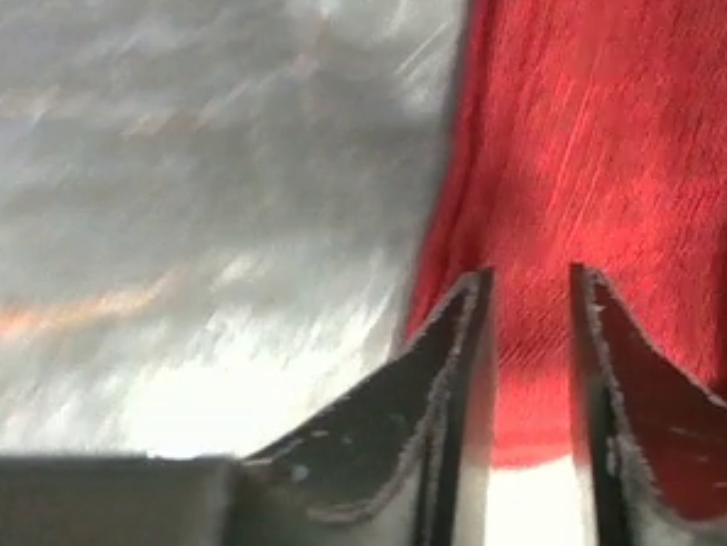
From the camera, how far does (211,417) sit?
0.499 feet

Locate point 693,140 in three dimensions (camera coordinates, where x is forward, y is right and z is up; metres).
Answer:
(0.152, 0.055, 0.022)

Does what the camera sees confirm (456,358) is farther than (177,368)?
No

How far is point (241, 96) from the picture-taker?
0.124 meters

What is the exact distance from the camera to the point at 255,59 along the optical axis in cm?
12.2

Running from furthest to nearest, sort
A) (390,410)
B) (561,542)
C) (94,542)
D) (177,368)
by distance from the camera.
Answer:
1. (561,542)
2. (177,368)
3. (390,410)
4. (94,542)

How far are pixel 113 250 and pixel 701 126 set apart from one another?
9.2 cm

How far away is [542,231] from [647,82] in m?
0.029

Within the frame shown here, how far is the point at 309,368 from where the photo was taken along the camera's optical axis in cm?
15.4

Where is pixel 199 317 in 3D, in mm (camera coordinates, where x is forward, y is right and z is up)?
(141, -22, -6)

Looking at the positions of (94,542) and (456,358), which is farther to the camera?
(456,358)

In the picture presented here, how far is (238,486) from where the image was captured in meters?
0.039

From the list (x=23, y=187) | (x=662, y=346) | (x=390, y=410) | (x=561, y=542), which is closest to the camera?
(x=390, y=410)

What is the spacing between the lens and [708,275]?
17.0 cm

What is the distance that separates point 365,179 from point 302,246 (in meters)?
0.013

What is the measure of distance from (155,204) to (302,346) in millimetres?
34

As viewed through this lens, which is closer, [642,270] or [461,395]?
[461,395]

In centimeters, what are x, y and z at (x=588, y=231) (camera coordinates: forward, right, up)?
(15.5, 3.7, 0.7)

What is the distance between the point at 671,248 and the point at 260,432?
0.075 m

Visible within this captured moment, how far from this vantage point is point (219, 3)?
4.57 inches

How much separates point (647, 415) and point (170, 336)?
0.241ft

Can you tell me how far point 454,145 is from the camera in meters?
0.140

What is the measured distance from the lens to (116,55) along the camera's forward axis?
0.116 meters
